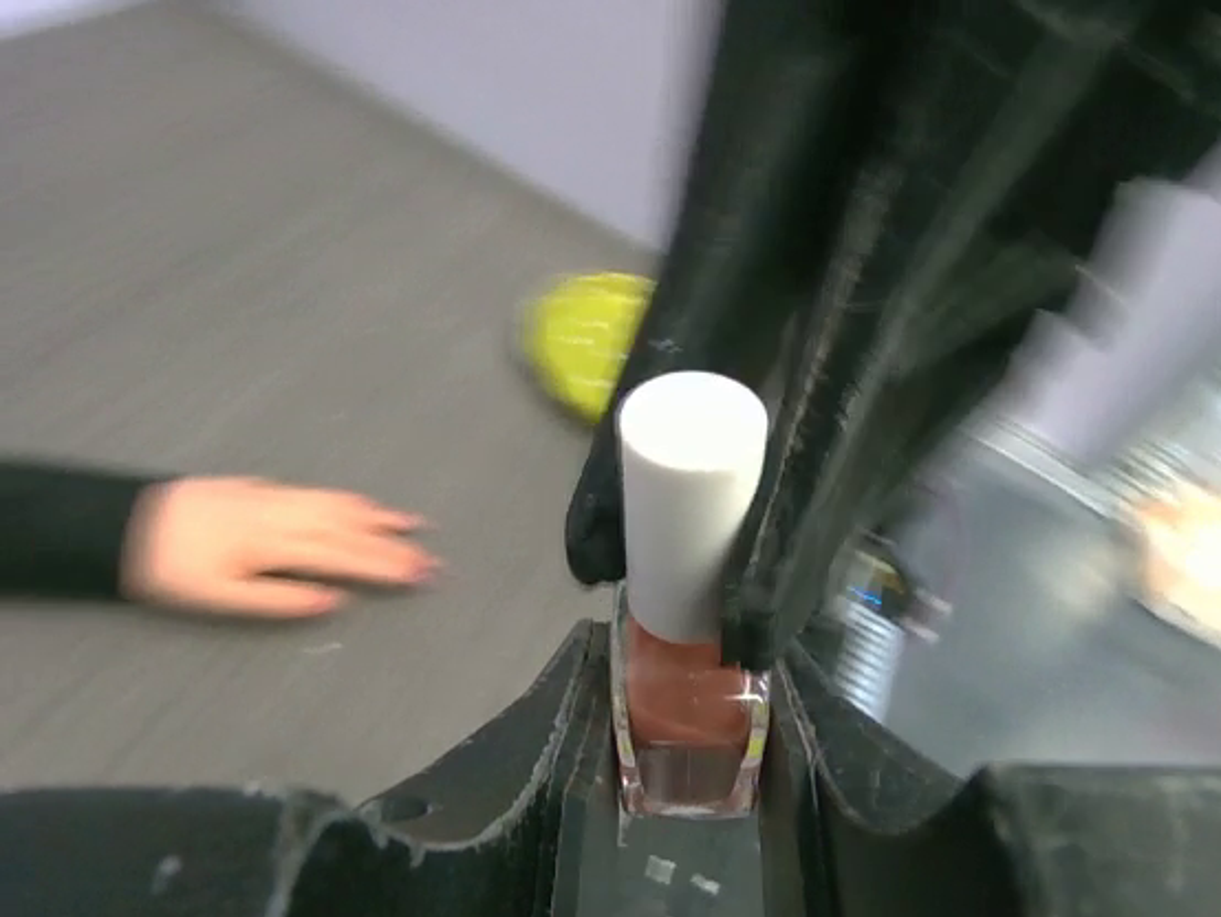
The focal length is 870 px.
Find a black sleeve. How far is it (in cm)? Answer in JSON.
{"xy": [67, 516], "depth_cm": 41.3}
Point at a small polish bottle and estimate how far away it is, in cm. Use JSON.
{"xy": [693, 428], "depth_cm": 8.5}
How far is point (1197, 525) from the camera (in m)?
0.797
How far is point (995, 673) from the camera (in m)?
0.661
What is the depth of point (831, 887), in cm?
6.5
